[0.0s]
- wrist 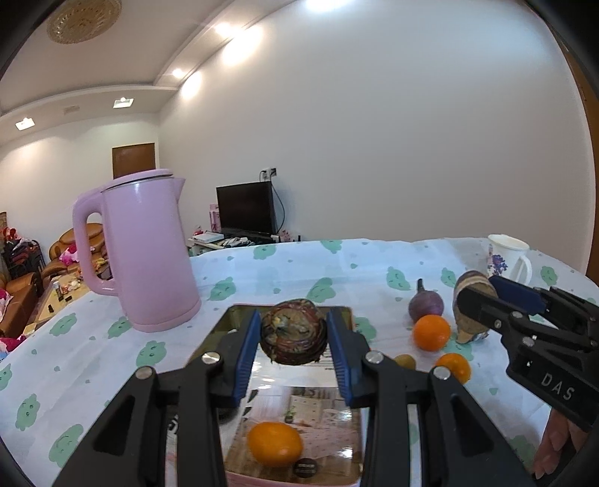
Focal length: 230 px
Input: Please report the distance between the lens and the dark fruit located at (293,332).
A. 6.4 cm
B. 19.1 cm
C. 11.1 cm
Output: C
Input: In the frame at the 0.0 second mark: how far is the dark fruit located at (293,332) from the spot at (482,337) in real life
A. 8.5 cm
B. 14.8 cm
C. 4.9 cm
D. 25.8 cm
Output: D
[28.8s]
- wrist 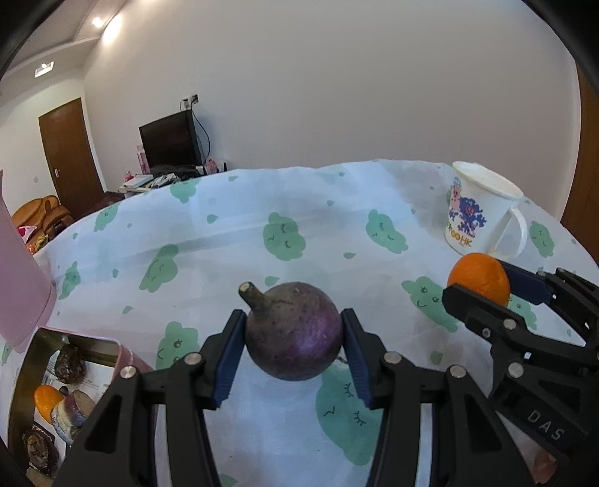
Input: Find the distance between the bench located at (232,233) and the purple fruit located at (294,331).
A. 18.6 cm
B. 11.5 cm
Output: A
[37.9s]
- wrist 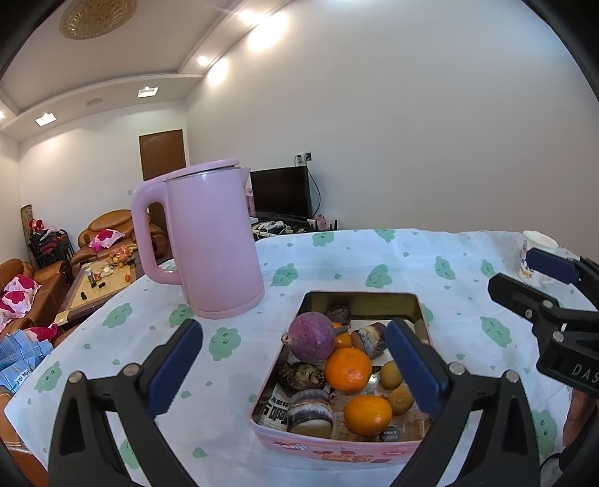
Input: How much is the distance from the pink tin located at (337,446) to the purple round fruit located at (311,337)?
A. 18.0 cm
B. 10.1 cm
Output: B
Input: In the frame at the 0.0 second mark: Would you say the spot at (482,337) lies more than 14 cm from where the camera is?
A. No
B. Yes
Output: B
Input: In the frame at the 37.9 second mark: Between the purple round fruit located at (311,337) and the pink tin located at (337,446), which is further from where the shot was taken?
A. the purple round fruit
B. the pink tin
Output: A
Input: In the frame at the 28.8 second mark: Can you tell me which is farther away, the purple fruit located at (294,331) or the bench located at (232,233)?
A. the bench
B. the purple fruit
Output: A
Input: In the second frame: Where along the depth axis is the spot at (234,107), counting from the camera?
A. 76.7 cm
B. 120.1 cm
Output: B
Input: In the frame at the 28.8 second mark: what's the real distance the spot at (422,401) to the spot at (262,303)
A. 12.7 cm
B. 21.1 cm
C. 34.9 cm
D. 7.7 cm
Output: D
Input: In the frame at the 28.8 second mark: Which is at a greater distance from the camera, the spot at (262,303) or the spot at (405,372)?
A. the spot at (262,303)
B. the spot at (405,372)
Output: A
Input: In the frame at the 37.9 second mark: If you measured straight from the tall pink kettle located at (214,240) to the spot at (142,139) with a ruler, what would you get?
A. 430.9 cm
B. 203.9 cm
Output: A
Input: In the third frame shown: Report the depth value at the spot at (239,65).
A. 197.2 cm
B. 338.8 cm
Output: A
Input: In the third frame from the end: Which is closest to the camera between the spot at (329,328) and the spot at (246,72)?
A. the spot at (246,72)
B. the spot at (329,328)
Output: B
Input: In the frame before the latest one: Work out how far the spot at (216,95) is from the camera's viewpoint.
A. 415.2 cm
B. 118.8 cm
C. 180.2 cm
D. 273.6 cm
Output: B
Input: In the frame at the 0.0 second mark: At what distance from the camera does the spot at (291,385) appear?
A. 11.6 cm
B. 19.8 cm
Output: B
